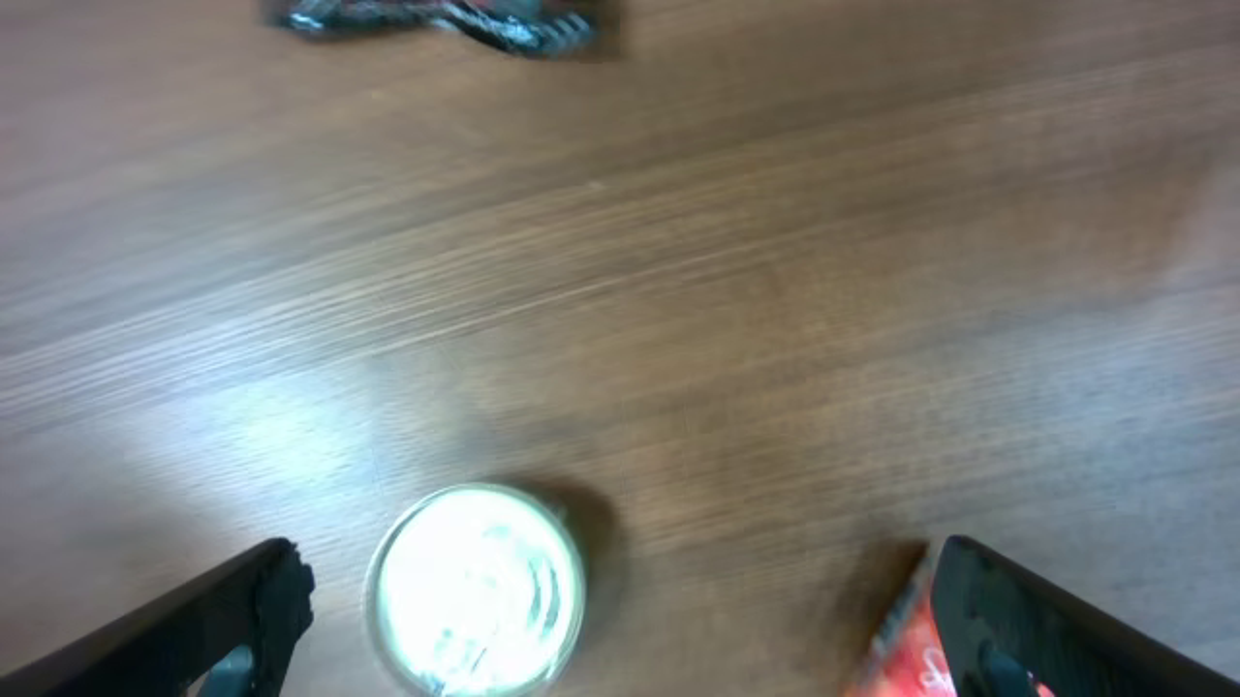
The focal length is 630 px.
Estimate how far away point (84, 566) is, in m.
0.253
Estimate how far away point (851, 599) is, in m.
0.246
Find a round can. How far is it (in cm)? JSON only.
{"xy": [475, 577], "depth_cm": 22.0}
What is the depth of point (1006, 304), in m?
0.256
